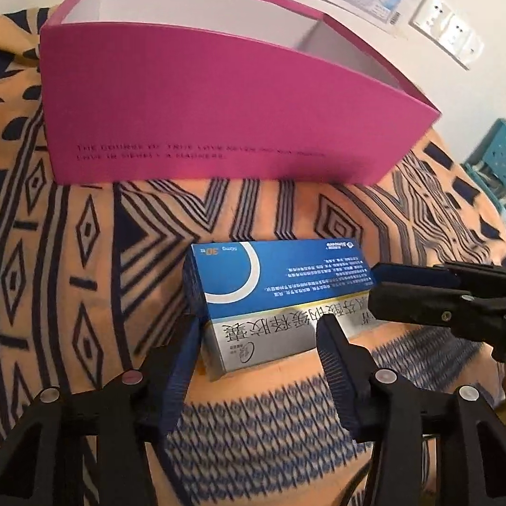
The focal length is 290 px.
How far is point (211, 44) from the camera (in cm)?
11.0
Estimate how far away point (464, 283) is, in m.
0.16
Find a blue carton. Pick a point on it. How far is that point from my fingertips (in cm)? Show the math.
Where the fingertips would meet: at (259, 318), depth ≈ 13.1 cm
Blue carton: at (259, 298), depth ≈ 12.4 cm
Forward = object depth - fingertip depth = 12.4 - 13.1 = -0.7 cm
Right of the fingertips ≈ 0.0 cm
Down from the fingertips ≈ -1.1 cm
Total distance = sqrt(forward^2 + right^2 + down^2) = sqrt((-0.7)^2 + 0.0^2 + (-1.1)^2) = 1.3 cm
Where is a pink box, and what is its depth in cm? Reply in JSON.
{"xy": [170, 74], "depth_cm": 11.8}
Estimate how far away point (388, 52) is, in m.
0.41
